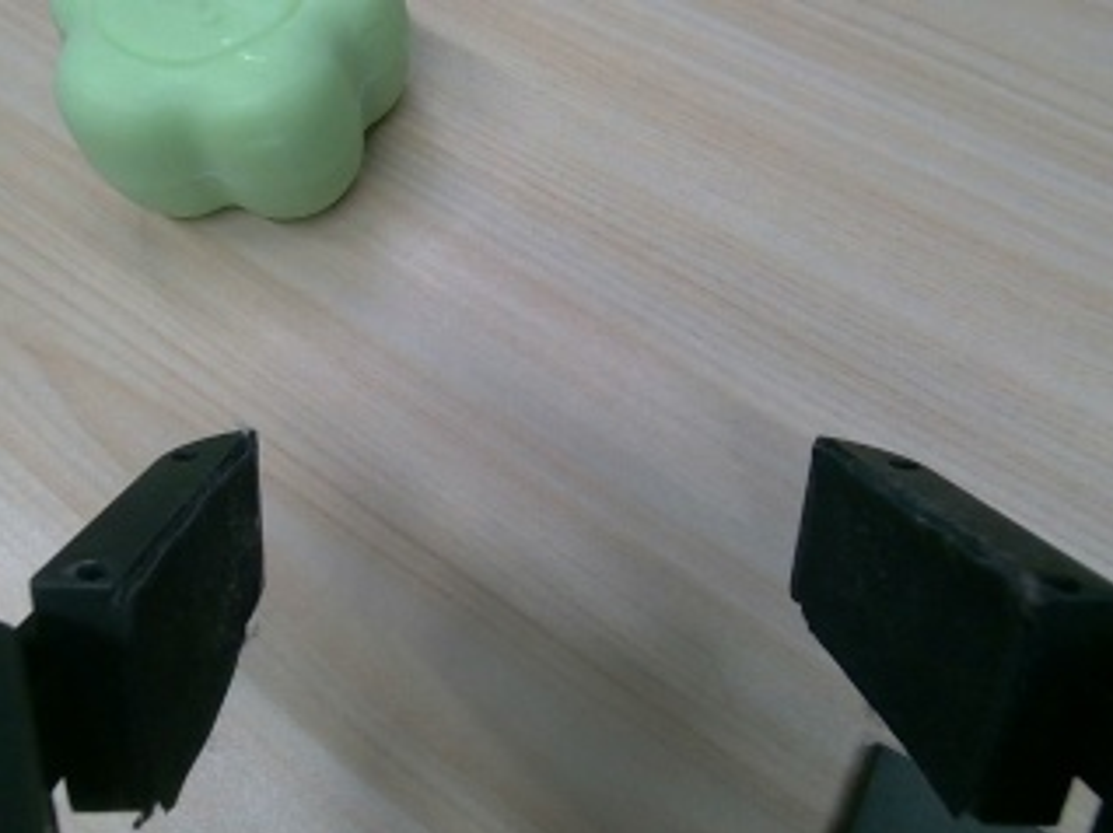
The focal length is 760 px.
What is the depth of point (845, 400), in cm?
13.9
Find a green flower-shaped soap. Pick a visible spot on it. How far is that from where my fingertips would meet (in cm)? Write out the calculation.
Where the fingertips would meet: pixel (514, 463), depth ~ 11.2 cm
Green flower-shaped soap: pixel (225, 96), depth ~ 12.4 cm
Ahead = object depth - fingertip depth = 12.4 - 11.2 = 1.2 cm
Right of the fingertips ~ -4.6 cm
Down from the fingertips ~ -6.0 cm
Straight-line distance = sqrt(ahead**2 + right**2 + down**2) = sqrt(1.2**2 + (-4.6)**2 + (-6.0)**2) = 7.7 cm
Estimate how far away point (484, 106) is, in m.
0.163
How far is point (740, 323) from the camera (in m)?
0.145
